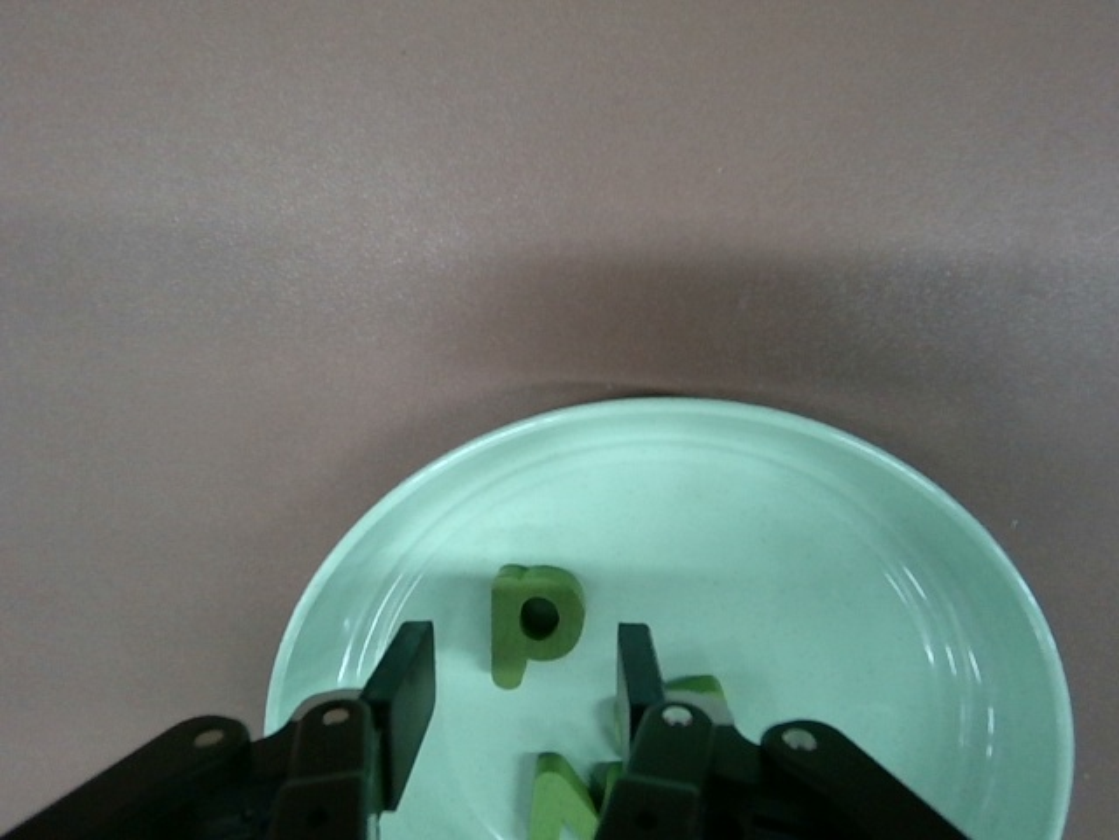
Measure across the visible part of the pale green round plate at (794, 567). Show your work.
Actual size ≈ 17.5 cm
Edge pixels: (292, 618), (1042, 618)
Apparent size = 1042 - 292 = 750 px
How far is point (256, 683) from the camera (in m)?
0.198
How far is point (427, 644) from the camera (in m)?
0.157
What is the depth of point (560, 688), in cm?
19.1
